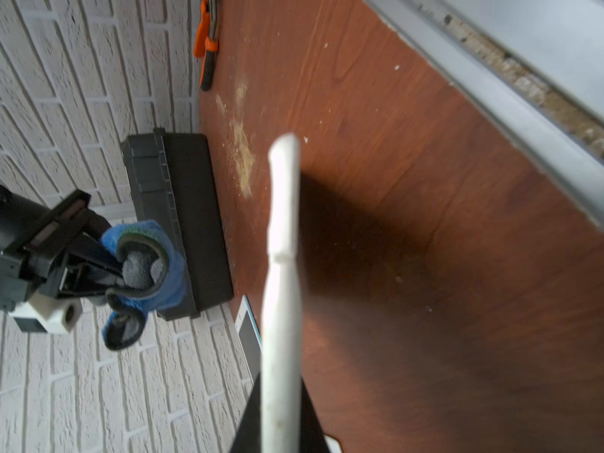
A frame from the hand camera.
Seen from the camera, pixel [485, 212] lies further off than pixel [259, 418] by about 6.6 cm.
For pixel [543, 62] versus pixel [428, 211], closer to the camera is pixel [543, 62].
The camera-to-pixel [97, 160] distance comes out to 63.1 cm.
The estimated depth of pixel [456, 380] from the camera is 16.0 cm.
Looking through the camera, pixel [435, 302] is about 16.3 cm away.
